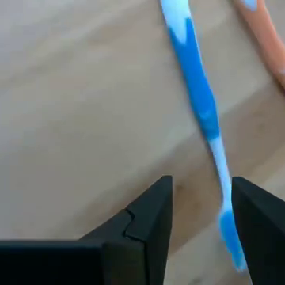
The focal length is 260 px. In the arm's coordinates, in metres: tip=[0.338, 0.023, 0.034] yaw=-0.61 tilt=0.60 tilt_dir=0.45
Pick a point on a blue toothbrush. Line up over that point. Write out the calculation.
Blue toothbrush: pixel (200, 119)
Spot straight below the gripper: (183, 188)
Gap right in the picture ~ 0.008 m
Gap up in the picture ~ 0.036 m
Picture right, in the arm's axes = (cos(yaw), sin(yaw)) = (cos(-0.61), sin(-0.61)) = (0.820, -0.573)
Picture up, in the arm's axes = (-sin(yaw), cos(yaw)) = (0.573, 0.820)
Move = gap right * picture right + gap up * picture up = 0.008 * (0.820, -0.573) + 0.036 * (0.573, 0.820) = (0.027, 0.025) m
New position = tip + move = (0.338, 0.023) + (0.027, 0.025) = (0.365, 0.048) m
Length of the move = sqrt(0.027**2 + 0.025**2) = 0.037 m
Already lined up (within 0.02 m)? 0.037 >= 0.02, so no
